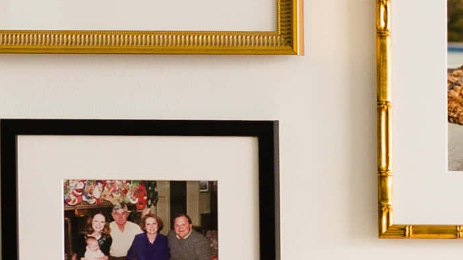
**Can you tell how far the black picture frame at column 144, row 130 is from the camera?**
181 cm

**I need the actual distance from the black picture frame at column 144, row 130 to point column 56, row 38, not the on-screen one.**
14 cm

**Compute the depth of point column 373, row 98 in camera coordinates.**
182 cm

